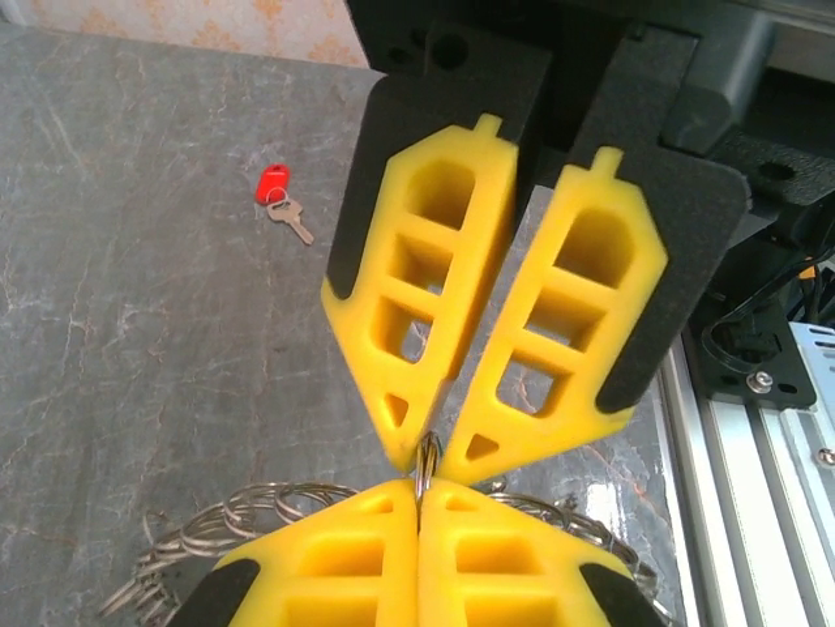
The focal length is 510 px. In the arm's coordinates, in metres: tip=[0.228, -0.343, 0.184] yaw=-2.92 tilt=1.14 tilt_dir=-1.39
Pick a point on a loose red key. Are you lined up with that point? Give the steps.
Loose red key: at (277, 196)
Where the gripper would land if lowered straight down: below the picture
Error right in the picture ≈ -0.097 m
Error up in the picture ≈ 0.293 m
Picture right, in the arm's axes = (cos(yaw), sin(yaw)) = (cos(-2.92), sin(-2.92)) = (-0.976, -0.220)
Picture up, in the arm's axes = (-sin(yaw), cos(yaw)) = (0.220, -0.976)
Move = error right × picture right + error up × picture up = -0.097 × (-0.976, -0.220) + 0.293 × (0.220, -0.976) = (0.159, -0.265) m
New position = tip + move = (0.228, -0.343) + (0.159, -0.265) = (0.387, -0.608) m
Length of the move = √(0.159² + (-0.265)²) = 0.309 m
Lined up (within 0.02 m)? 0.309 ≥ 0.02, so no
